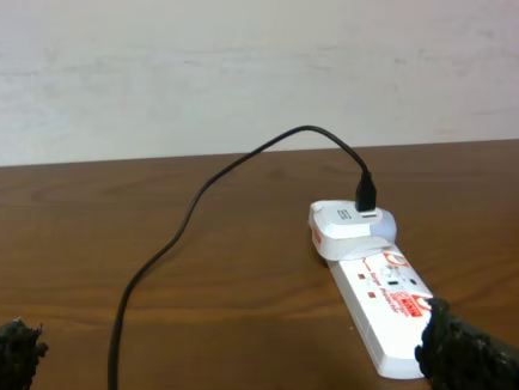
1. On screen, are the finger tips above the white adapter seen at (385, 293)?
No.
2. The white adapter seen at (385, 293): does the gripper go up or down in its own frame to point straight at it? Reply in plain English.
Move the gripper down.
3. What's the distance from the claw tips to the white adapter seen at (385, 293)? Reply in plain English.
Distance is 25.0 cm.
